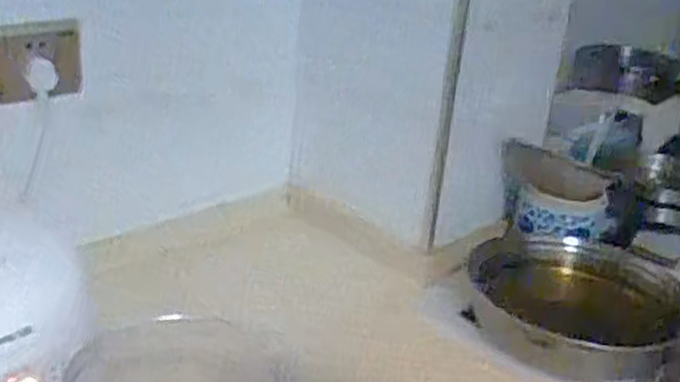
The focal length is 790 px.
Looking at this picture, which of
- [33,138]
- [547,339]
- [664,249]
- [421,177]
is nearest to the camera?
[547,339]

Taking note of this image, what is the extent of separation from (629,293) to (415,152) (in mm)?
364

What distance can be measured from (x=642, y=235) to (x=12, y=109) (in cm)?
88.6

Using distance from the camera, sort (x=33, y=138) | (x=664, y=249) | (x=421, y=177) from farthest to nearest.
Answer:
(x=664, y=249)
(x=421, y=177)
(x=33, y=138)

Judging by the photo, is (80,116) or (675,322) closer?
(80,116)

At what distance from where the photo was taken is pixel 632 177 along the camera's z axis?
1.163 meters

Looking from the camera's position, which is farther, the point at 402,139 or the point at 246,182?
the point at 246,182

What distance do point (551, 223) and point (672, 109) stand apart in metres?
0.529

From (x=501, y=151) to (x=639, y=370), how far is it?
321 mm

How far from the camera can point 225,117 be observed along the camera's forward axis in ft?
3.539

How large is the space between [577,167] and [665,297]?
0.239m

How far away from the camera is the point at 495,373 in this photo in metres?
0.885

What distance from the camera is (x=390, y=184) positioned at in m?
1.148

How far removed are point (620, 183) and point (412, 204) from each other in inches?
11.97

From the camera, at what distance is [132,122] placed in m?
1.060

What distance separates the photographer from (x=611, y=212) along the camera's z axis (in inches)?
44.31

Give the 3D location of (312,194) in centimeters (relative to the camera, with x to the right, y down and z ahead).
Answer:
(-4.3, 0.5, 122.5)

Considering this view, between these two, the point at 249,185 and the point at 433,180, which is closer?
the point at 433,180

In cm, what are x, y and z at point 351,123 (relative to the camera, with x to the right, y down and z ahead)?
(1.4, -8.5, 98.6)

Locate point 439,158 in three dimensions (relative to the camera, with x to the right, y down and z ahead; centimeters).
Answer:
(13.0, -4.2, 103.1)

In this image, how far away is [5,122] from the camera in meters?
0.912

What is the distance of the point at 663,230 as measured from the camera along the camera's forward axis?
1.212 meters

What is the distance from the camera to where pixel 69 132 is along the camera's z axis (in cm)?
100.7
